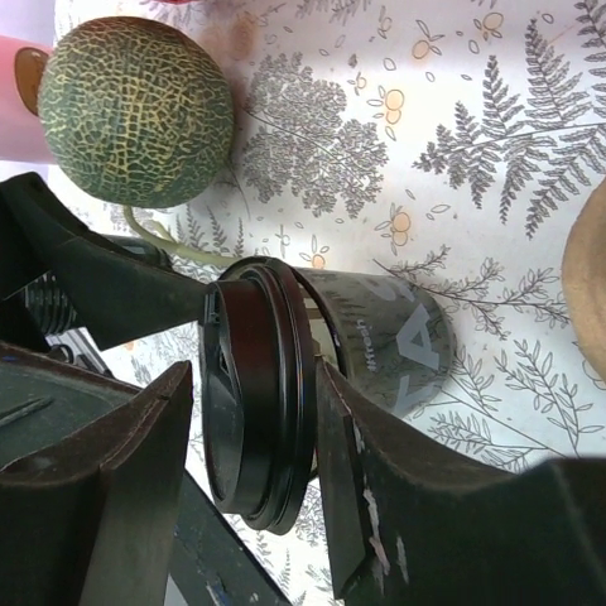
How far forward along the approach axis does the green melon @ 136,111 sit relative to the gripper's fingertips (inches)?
approx. 7 in
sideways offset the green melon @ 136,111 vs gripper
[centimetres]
left: 6 cm
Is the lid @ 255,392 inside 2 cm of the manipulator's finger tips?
yes
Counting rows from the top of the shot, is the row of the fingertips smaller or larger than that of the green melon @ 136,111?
larger
